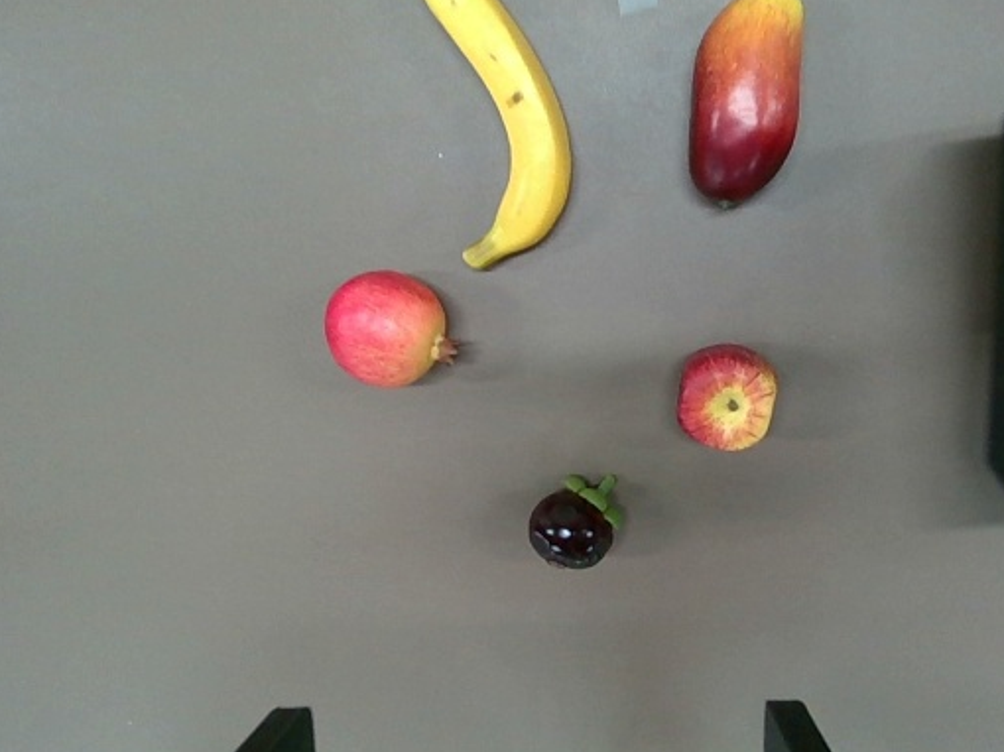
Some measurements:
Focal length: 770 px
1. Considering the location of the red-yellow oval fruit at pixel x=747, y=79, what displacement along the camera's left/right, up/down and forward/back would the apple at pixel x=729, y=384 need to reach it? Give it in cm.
0.1 centimeters right, 16.8 centimeters up, 5.6 centimeters back
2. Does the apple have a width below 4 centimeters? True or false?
False
